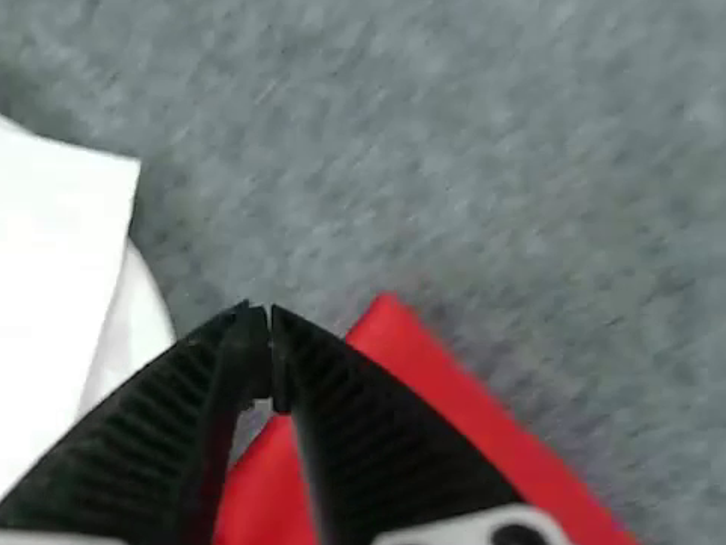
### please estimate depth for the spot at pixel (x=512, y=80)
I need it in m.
0.211 m or so.

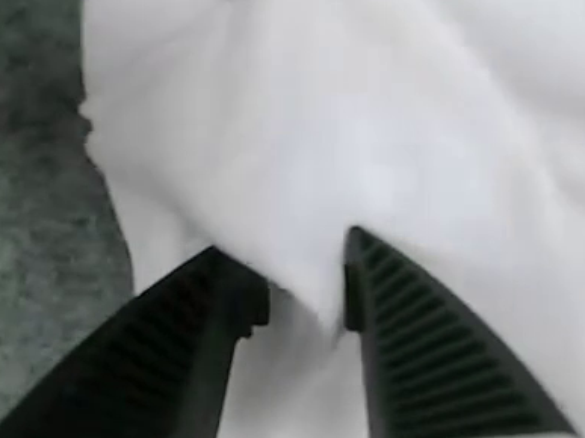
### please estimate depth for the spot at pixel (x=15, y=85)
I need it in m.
0.106 m or so.

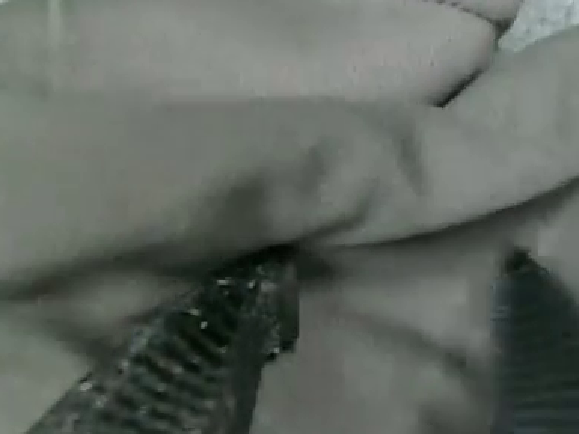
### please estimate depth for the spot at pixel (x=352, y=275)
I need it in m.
0.132 m or so.

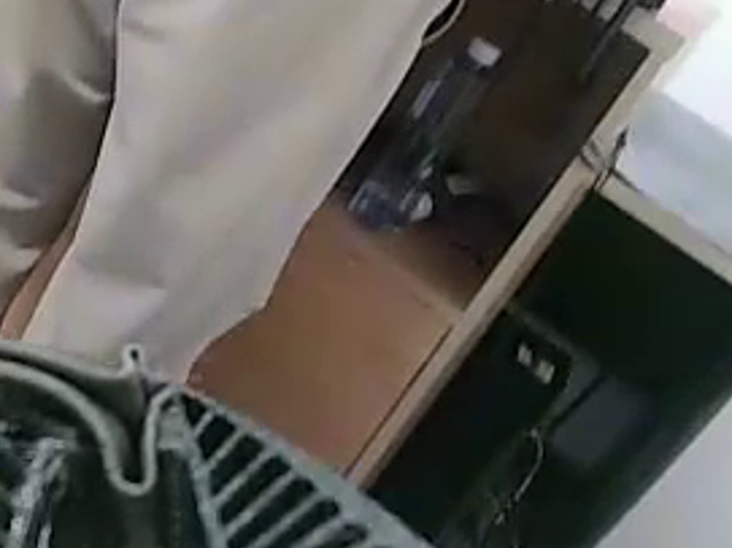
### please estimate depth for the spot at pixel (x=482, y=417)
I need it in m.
1.644 m or so.

